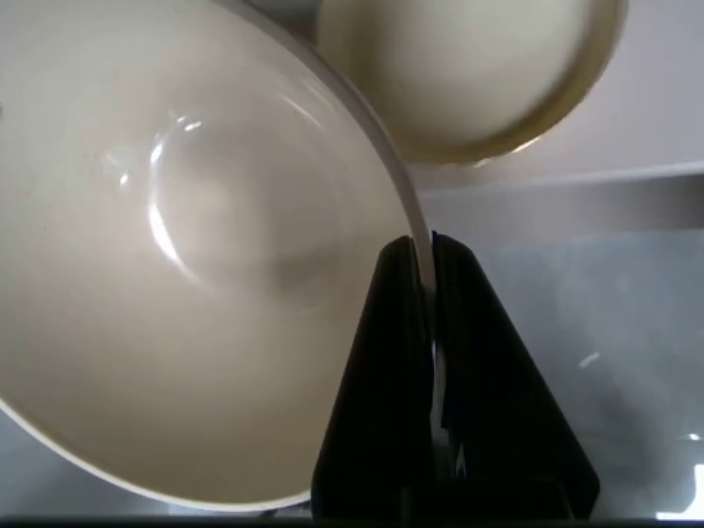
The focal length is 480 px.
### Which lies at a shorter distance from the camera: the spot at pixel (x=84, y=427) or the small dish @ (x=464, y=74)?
spot at pixel (x=84, y=427)

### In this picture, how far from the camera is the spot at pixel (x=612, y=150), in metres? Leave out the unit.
0.238

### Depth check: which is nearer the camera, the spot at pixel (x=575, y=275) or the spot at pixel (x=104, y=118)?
spot at pixel (x=104, y=118)

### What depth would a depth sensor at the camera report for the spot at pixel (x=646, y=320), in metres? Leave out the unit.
0.570

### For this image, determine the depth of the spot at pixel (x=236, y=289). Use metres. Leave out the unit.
0.185

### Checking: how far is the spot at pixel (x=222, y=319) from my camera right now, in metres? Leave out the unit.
0.186

